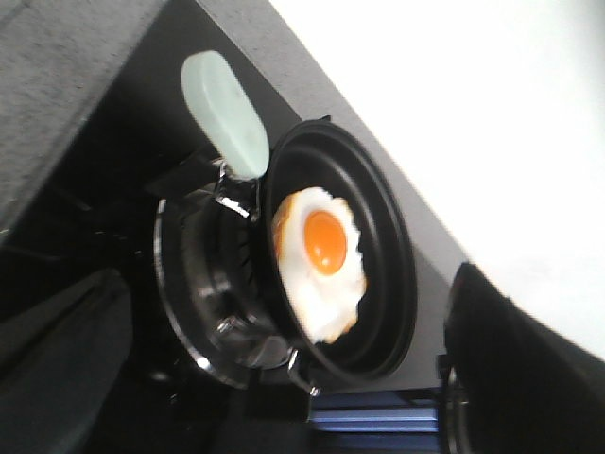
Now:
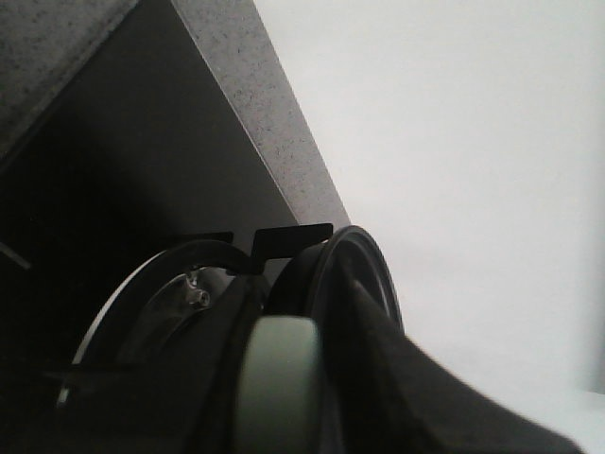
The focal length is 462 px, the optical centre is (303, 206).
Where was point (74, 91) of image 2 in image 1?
[137, 53]
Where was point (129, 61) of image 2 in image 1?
[167, 33]
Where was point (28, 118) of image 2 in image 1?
[115, 69]
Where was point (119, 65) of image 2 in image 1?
[161, 36]
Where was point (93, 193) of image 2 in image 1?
[159, 111]
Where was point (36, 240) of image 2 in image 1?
[132, 133]
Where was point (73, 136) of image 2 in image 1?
[141, 78]
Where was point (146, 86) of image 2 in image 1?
[182, 48]
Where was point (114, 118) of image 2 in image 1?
[165, 68]
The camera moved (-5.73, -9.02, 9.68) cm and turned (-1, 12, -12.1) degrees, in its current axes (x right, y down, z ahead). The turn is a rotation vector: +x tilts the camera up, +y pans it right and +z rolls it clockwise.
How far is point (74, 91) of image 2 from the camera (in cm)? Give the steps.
In image 1: (137, 53)
Lens distortion: small
Without the rotation = (137, 53) rotated by (1, -12, 12.1) degrees = (59, -17)
Parallax in y = -17 - 91 = -108 px
Pixels from centre = -17 - 206 = -223 px
Depth = (focal length · move down - pixels from centre · move ahead) / parallax = (462 · (-9.02) - (-223) · 9.68) / (-108) = (-4167.24 - (-2158.64)) / (-108) = -2008.6 / (-108) = 18.6 cm
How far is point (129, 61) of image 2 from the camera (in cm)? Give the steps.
In image 1: (167, 33)
Lens distortion: small
Without the rotation = (167, 33) rotated by (1, -12, 12.1) degrees = (98, -28)
Parallax in y = -28 - 61 = -89 px
Pixels from centre = -28 - 206 = -234 px
Depth = (focal length · move down - pixels from centre · move ahead) / parallax = (462 · (-9.02) - (-234) · 9.68) / (-89) = (-4167.24 - (-2265.12)) / (-89) = -1902.12 / (-89) = 21.4 cm
